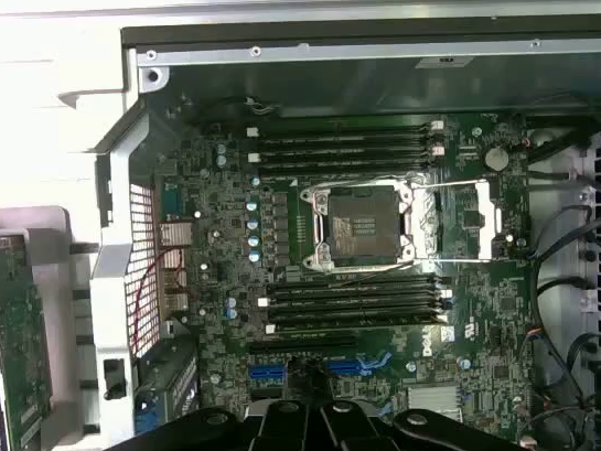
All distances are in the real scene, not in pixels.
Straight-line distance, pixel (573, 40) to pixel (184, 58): 19.1 cm.
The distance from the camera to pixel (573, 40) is 22.0 cm.
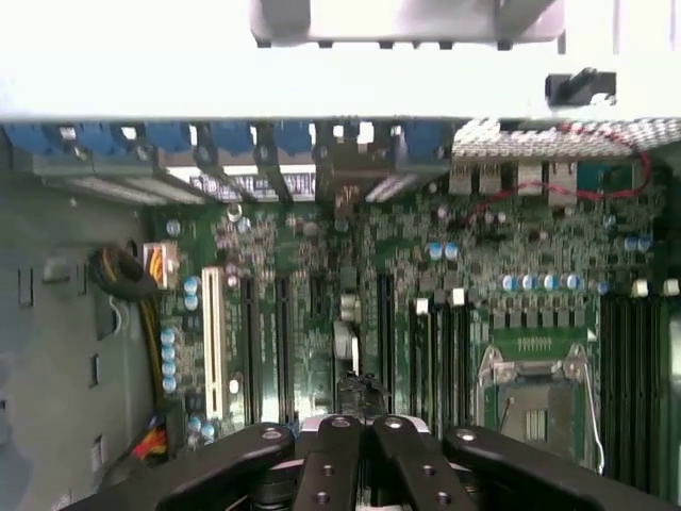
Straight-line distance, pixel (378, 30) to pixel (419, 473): 26.6 cm.
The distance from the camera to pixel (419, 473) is 8.3 cm.
